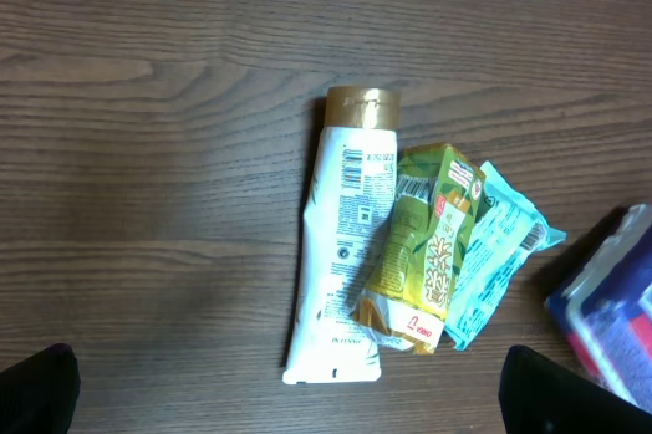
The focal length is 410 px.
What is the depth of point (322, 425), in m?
0.316
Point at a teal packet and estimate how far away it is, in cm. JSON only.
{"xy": [512, 231], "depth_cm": 29.3}
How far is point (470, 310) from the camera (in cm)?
29.8
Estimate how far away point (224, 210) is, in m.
0.289
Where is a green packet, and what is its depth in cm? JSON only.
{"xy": [407, 292], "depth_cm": 24.3}
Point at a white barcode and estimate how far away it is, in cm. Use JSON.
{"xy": [351, 156], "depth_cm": 25.8}
